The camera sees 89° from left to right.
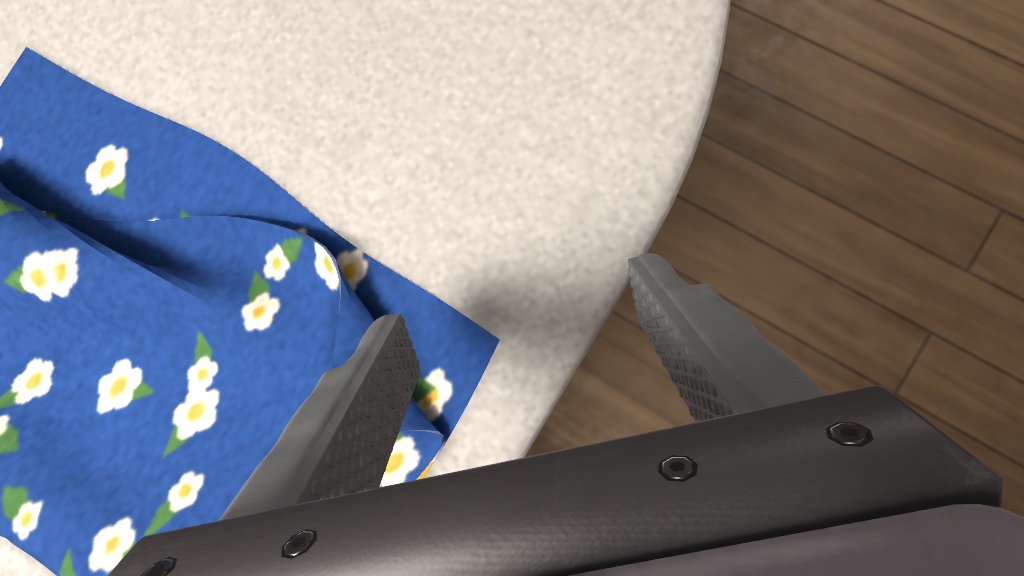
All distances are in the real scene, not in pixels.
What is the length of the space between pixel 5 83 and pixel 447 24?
23.8 centimetres

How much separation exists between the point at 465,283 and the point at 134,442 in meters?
0.176

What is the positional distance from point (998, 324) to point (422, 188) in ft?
4.102

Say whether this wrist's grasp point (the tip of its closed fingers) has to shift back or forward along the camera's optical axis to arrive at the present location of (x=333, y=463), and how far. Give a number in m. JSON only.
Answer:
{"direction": "back", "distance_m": 0.073}

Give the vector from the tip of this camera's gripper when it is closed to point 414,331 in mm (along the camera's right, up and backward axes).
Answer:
(-47, -10, -54)

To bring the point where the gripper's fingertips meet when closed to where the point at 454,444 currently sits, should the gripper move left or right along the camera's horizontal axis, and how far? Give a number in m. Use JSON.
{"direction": "left", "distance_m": 0.029}

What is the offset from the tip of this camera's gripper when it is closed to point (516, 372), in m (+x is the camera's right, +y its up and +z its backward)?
(-0.001, -0.028, -0.048)

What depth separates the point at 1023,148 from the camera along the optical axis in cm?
103.3

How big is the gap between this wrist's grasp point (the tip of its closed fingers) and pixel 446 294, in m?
0.065

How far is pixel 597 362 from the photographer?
109.1 centimetres

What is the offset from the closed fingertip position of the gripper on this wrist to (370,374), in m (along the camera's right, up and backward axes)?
(-0.042, -0.014, 0.040)

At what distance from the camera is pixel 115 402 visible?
25.2 cm

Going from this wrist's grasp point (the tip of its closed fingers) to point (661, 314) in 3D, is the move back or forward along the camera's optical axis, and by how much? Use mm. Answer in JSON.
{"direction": "back", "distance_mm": 47}

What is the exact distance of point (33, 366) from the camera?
0.848 feet

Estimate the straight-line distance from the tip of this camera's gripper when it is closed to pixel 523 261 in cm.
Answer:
5.7

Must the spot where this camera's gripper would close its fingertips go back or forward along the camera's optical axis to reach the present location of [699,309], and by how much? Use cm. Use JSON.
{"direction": "back", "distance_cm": 5.9}

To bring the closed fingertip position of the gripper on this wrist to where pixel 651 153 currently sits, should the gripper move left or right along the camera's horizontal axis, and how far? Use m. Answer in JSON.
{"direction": "right", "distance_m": 0.060}

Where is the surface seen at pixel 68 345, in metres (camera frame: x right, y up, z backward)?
(-0.216, -0.028, -0.254)

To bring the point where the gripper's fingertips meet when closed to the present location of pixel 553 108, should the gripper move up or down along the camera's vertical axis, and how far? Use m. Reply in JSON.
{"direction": "up", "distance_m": 0.093}

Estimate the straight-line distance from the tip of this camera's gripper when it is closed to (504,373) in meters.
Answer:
0.057
